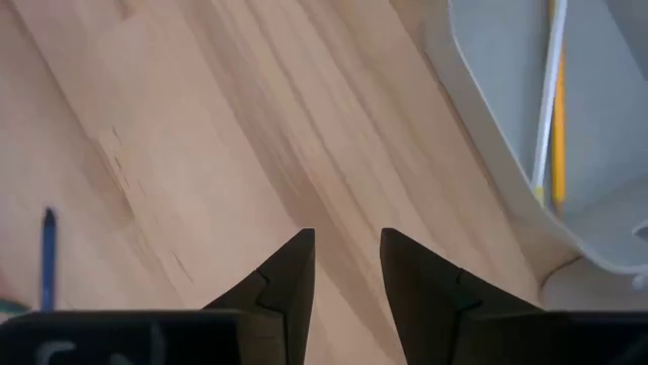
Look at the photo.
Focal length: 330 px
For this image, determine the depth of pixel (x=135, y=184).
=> 10.3 in.
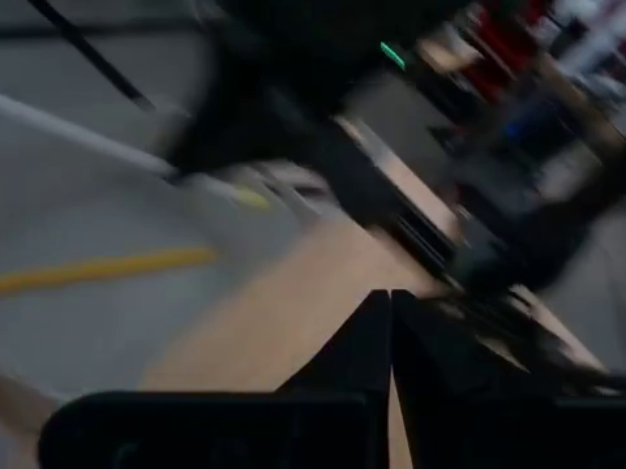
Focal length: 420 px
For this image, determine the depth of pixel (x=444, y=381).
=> 2.4 in.
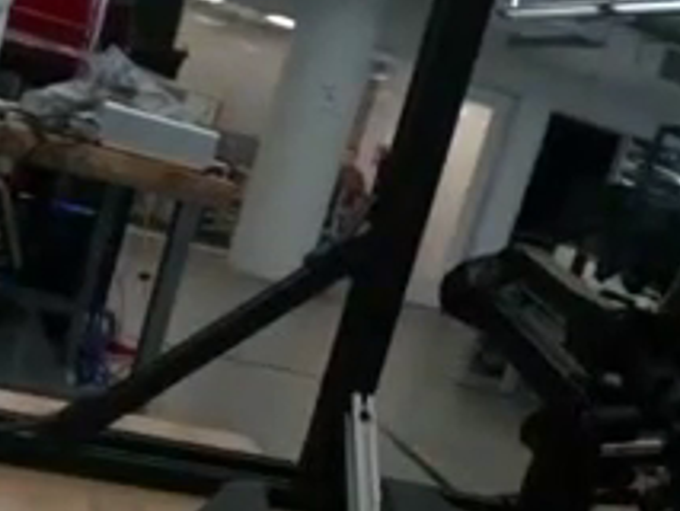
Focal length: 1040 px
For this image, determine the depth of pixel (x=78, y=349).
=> 130.4 in.
